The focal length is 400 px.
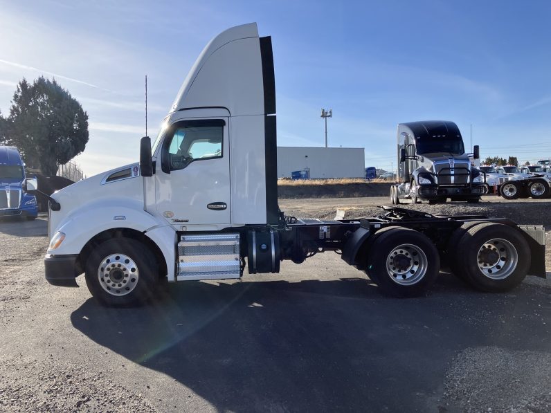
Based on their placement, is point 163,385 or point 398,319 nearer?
point 163,385

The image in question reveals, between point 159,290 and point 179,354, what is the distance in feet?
8.61

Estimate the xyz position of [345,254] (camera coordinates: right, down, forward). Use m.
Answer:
(1.17, 0.81, 6.62)

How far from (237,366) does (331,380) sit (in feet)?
3.02

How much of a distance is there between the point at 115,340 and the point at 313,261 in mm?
5320

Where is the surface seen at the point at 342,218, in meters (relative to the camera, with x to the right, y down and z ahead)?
(1.39, 0.26, 8.23)

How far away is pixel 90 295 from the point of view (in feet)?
20.9

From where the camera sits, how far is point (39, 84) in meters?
36.9

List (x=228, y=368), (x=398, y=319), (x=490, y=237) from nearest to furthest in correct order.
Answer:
1. (x=228, y=368)
2. (x=398, y=319)
3. (x=490, y=237)

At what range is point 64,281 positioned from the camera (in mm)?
5574

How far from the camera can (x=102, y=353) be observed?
165 inches

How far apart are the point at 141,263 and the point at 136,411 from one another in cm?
275

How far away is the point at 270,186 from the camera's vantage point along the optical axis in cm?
614

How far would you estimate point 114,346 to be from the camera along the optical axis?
4363 mm

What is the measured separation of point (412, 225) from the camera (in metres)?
6.62

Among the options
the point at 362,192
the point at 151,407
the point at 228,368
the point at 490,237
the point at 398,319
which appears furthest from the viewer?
the point at 362,192

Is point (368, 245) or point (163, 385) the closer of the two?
point (163, 385)

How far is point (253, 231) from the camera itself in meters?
6.18

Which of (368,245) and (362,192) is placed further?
(362,192)

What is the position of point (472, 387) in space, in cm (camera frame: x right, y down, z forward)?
(168, 154, 339)

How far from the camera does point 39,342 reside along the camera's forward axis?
4496mm

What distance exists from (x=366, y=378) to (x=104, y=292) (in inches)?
151

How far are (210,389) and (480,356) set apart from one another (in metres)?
2.66
